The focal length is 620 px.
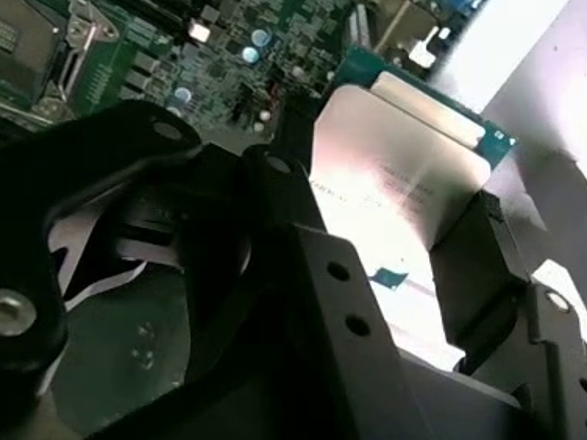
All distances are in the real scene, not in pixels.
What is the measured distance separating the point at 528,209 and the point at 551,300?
26.0 centimetres

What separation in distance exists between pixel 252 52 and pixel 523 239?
192mm

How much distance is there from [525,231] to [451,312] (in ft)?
0.811

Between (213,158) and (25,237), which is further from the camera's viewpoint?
(213,158)

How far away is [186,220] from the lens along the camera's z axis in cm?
10.7

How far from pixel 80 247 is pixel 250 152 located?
35 mm

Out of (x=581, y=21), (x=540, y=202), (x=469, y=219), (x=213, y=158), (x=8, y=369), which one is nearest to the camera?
(x=8, y=369)

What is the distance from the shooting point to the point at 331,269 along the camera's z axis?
8.9 centimetres

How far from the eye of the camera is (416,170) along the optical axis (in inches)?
5.70

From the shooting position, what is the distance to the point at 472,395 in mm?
87

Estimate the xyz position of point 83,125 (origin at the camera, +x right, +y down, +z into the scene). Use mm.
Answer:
(-33, -15, 100)

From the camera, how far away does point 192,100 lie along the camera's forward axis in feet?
1.055

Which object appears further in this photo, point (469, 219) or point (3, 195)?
point (469, 219)

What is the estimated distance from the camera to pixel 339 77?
0.142 meters

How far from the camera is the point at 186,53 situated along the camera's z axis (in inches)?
12.15

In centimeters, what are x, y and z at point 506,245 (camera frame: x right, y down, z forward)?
(4.7, 0.6, 13.4)

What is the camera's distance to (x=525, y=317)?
0.374 ft

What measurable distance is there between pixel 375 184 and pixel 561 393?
0.071 meters

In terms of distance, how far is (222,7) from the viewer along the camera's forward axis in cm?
28.9

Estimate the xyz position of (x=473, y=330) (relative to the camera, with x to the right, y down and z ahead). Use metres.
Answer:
(0.038, 0.023, 0.129)

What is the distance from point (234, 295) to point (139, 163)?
26 mm

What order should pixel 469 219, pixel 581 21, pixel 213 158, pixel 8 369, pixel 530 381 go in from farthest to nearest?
pixel 581 21 > pixel 469 219 > pixel 213 158 > pixel 530 381 > pixel 8 369

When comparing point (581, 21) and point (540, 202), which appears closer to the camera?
point (581, 21)
